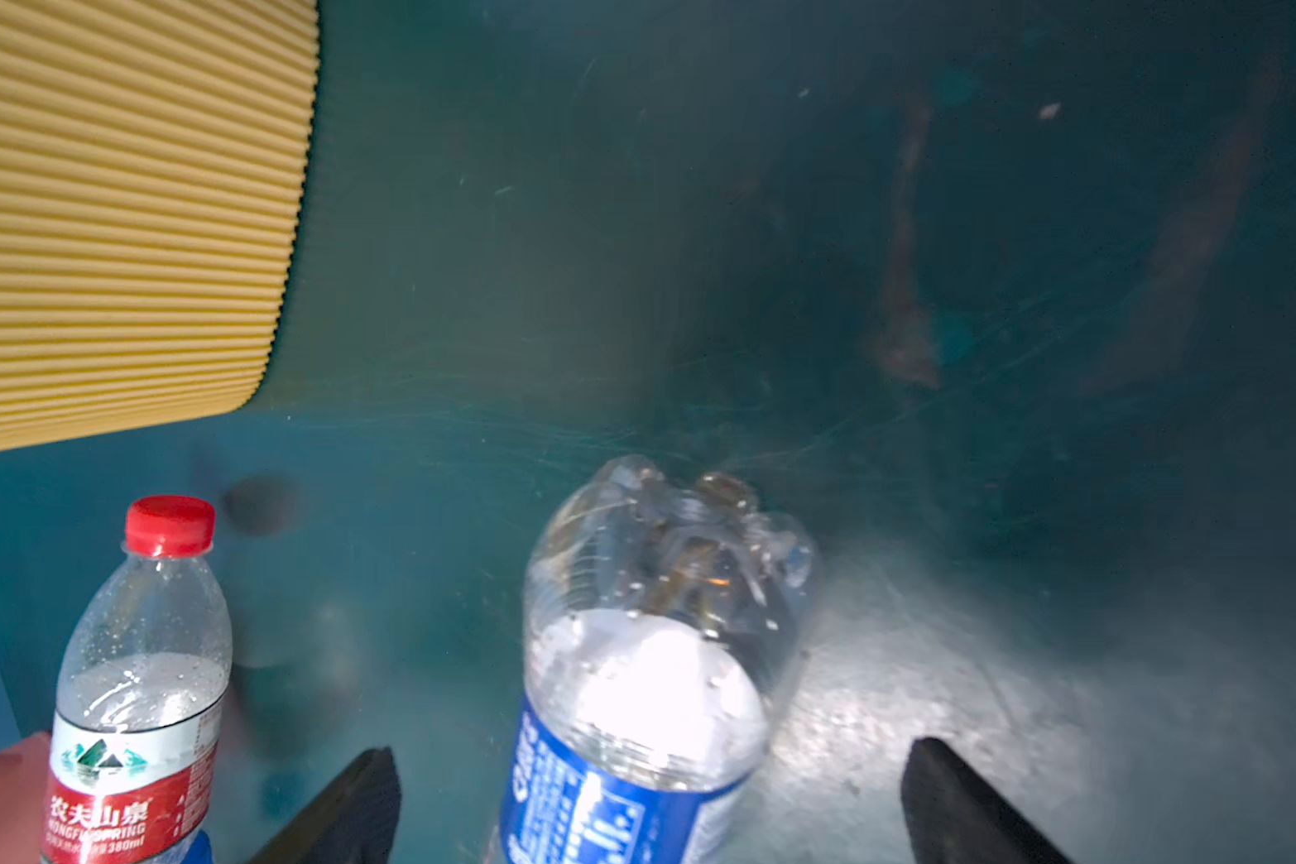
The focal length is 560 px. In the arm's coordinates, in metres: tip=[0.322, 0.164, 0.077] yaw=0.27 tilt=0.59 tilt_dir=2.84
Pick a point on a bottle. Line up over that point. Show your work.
Bottle: at (668, 584)
Spot straight below the gripper: (664, 721)
Error right in the picture ≈ -0.001 m
Error up in the picture ≈ 0.025 m
Picture right, in the arm's axes = (cos(yaw), sin(yaw)) = (cos(0.27), sin(0.27)) = (0.964, 0.267)
Picture up, in the arm's axes = (-sin(yaw), cos(yaw)) = (-0.267, 0.964)
Move = error right × picture right + error up × picture up = -0.001 × (0.964, 0.267) + 0.025 × (-0.267, 0.964) = (-0.008, 0.024) m
Target = tip + move = (0.322, 0.164) + (-0.008, 0.024) = (0.314, 0.188) m
Distance to move = √((-0.008)² + 0.024²) = 0.025 m
Lined up already (within 0.02 m)? 0.025 ≥ 0.02, so no
